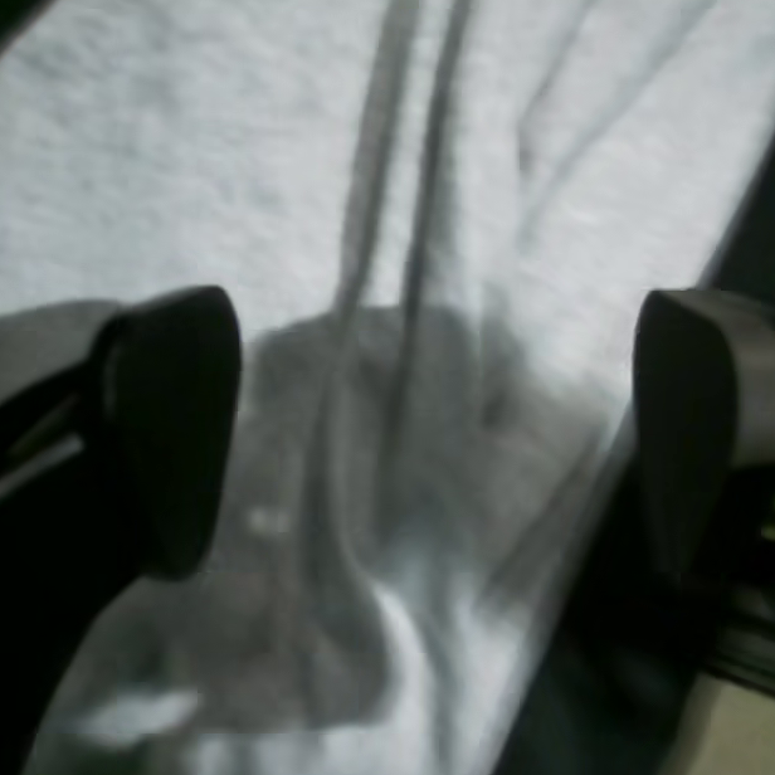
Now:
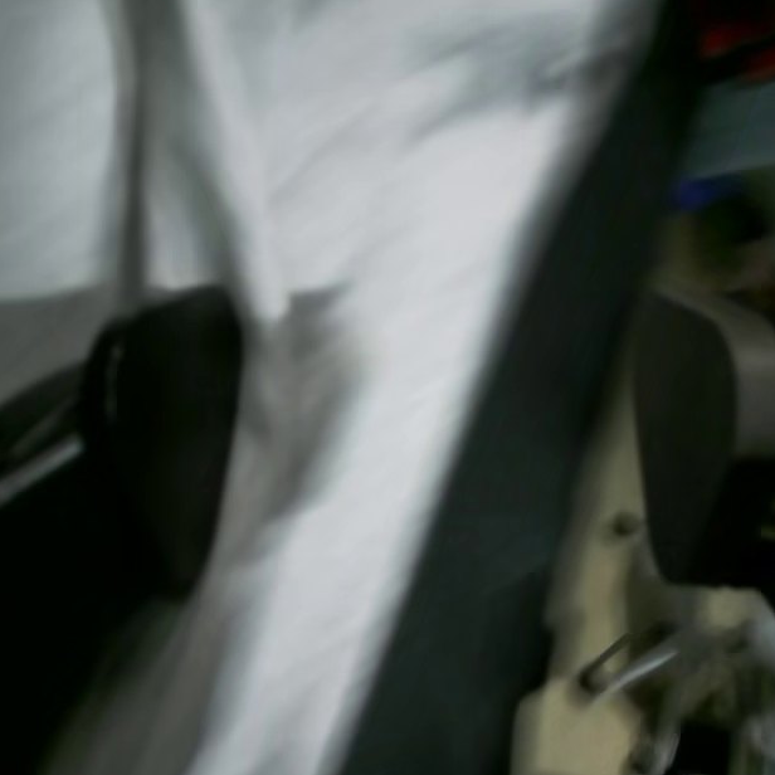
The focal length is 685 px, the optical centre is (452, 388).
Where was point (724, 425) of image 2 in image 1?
on the gripper
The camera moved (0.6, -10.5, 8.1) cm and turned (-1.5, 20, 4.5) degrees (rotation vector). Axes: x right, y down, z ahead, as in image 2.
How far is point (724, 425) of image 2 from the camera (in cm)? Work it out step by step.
Same point in image 1: it moves with the camera, so can't triangulate
Depth by eye ≈ 7.4 cm
